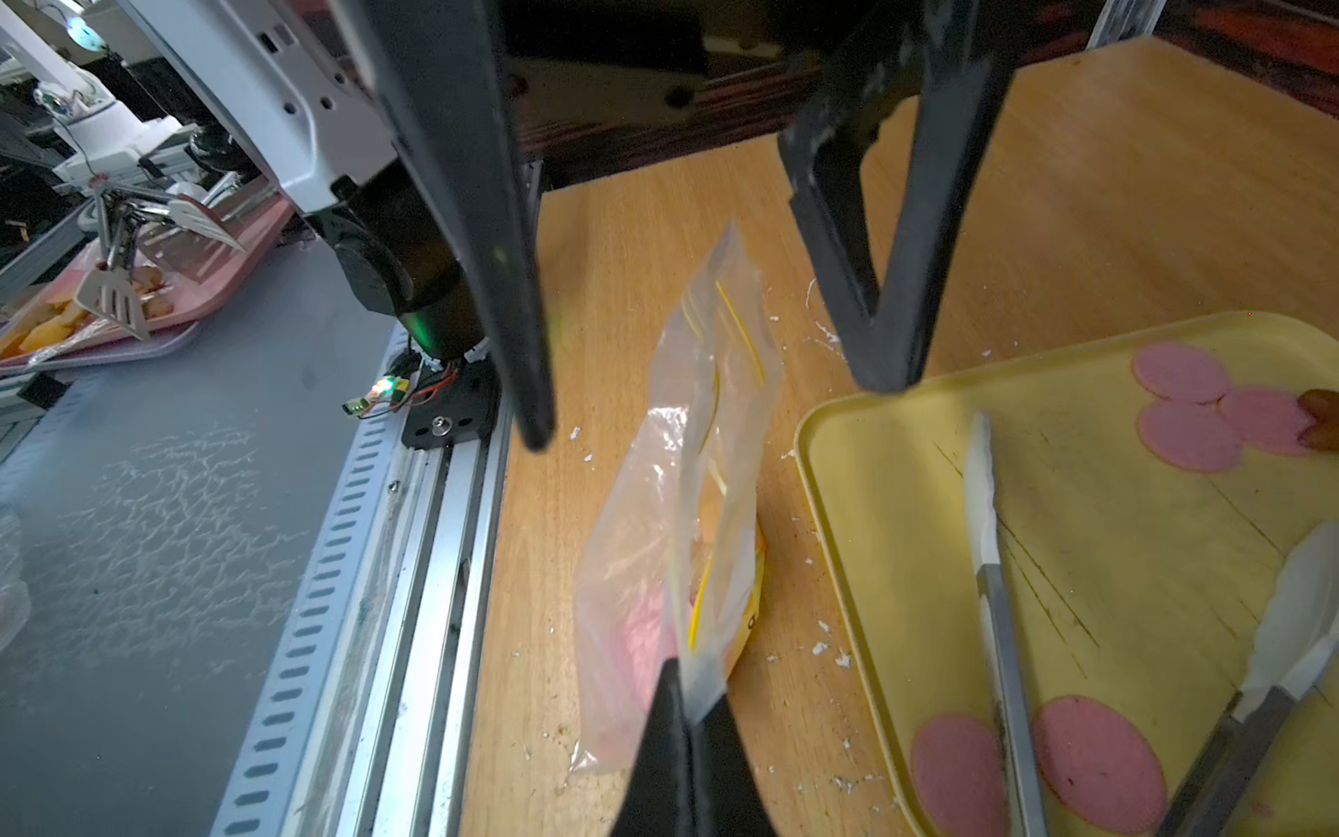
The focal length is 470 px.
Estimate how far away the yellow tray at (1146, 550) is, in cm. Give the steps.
Real size ≈ 19.6 cm
Opposite edges: (1057, 352), (1143, 733)
Apparent size = √((1143 − 1057)² + (733 − 352)²) = 391 px
Distance from the camera = focal length × real size / apparent size = 470 × 19.6 / 391 = 23.6 cm
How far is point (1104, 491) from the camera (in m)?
0.250
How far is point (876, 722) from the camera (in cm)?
20.9
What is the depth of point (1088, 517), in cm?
24.4
